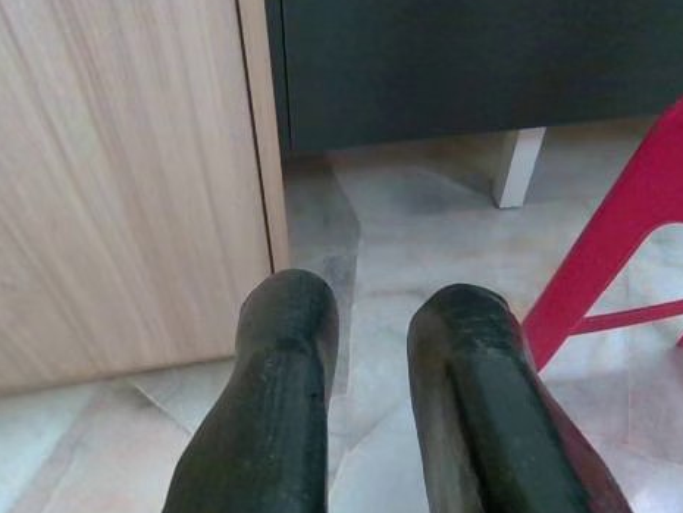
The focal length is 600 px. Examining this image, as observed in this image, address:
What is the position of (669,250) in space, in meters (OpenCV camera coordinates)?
(0.472, -0.008, 0.872)

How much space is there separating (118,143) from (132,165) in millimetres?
22

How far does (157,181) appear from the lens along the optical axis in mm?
466

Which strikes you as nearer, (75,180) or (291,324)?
(291,324)

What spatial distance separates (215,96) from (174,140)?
0.157 feet

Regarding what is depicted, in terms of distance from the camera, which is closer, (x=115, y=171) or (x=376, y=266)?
(x=115, y=171)

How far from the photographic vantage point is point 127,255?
1.695 feet

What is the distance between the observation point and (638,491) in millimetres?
627

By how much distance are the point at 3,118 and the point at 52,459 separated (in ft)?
1.304

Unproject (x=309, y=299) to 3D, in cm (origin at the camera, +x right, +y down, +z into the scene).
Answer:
(-0.5, 0.7, 9.6)

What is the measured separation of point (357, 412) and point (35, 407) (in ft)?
1.221

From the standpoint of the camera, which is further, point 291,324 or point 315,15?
point 315,15

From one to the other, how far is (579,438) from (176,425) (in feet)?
2.150

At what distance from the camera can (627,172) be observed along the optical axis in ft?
1.389

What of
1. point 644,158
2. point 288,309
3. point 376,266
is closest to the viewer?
point 288,309

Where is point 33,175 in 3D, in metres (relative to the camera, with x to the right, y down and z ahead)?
(-0.230, -0.060, 0.442)

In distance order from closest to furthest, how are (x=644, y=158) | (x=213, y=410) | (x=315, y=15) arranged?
1. (x=213, y=410)
2. (x=644, y=158)
3. (x=315, y=15)

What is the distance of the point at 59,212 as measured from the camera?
47.1 centimetres

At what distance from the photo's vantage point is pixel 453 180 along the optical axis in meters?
0.969

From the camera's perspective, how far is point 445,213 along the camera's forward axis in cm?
91.3

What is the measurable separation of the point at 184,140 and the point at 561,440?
0.419m

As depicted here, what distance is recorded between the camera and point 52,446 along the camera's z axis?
64.2 centimetres

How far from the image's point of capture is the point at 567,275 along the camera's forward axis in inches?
19.80
